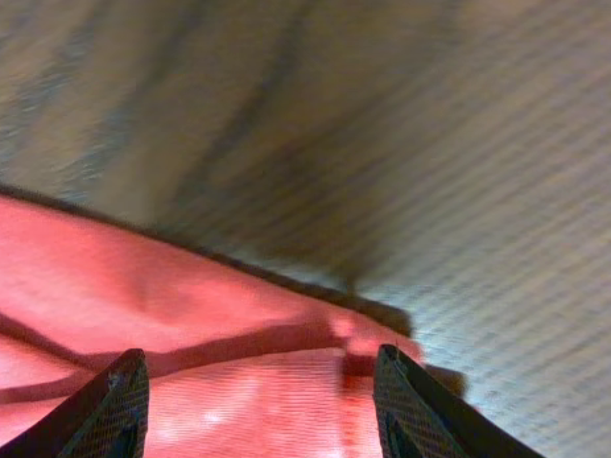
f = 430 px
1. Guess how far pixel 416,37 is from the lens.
10 cm
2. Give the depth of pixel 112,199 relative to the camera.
11 cm
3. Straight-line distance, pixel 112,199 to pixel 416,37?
8 cm
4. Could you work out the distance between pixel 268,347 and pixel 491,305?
6 cm
